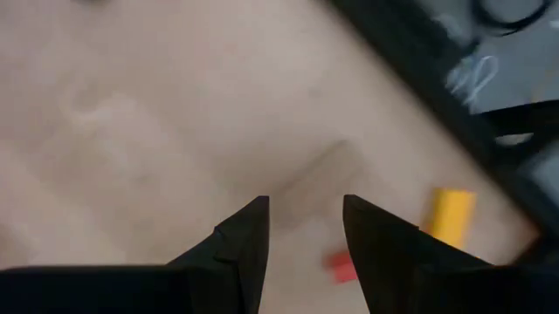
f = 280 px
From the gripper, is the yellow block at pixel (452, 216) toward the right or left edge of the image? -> right
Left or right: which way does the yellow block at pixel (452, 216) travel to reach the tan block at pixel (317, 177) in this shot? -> left
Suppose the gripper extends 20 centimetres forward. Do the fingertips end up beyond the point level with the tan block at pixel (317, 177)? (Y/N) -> Y
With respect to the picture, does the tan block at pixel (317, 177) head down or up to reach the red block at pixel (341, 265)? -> down
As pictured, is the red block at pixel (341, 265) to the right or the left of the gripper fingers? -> right
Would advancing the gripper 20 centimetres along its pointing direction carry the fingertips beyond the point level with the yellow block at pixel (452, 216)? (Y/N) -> Y
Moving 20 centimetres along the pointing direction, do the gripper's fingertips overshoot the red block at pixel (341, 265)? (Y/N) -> Y
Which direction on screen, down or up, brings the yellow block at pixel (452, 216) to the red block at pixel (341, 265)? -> down
